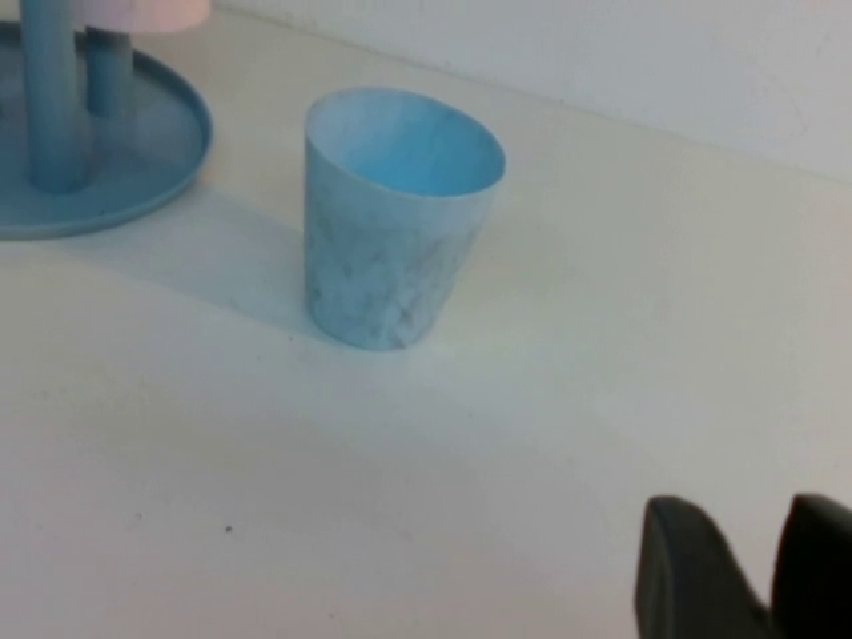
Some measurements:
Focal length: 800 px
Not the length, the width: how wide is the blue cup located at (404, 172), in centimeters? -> 7.1 cm
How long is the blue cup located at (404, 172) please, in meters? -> 0.109 m
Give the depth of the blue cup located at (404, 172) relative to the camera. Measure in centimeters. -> 36.2 cm
